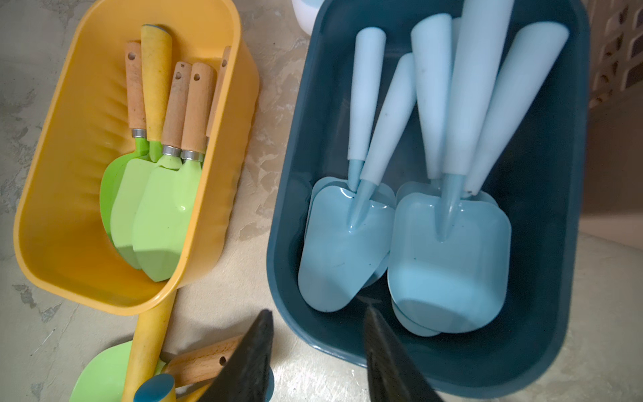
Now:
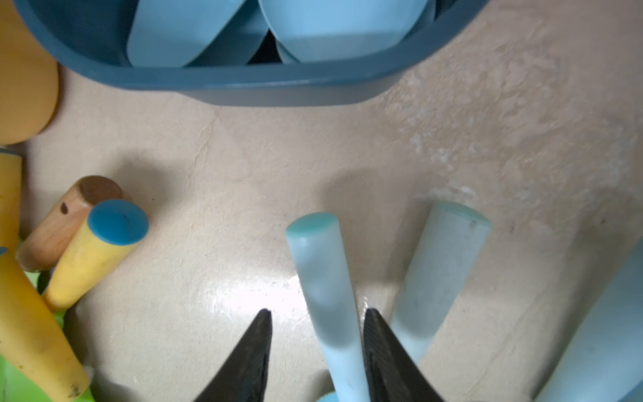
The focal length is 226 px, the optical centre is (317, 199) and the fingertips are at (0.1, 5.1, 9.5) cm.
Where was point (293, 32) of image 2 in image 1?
[404, 293]
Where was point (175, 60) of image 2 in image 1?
[332, 304]
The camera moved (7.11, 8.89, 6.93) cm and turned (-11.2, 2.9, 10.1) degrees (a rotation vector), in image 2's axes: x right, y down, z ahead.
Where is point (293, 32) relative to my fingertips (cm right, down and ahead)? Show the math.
Match in image 1: (404, 293)
Lens distortion: small, but non-square pixels can throw off triangulation
Depth ≈ 9.9 cm
Right of the camera ≈ -1.1 cm
Down from the camera ≈ -6.8 cm
Offset = (right, down, depth) - fingertips = (-1.1, -6.8, 9.9) - (0.1, 5.1, 9.5) = (-1.2, -11.9, 0.4) cm
Between the fingers? no
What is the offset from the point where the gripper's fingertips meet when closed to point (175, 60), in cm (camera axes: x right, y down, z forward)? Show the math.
Match in image 1: (332, 304)
Lens distortion: small, but non-square pixels can throw off triangulation
Depth ≈ 9.7 cm
Right of the camera ≈ -6.1 cm
Down from the camera ≈ -5.6 cm
Offset = (right, down, depth) - fingertips = (-6.1, -5.6, 9.7) - (0.1, 5.1, 9.5) = (-6.2, -10.7, 0.2) cm
Between the fingers? no
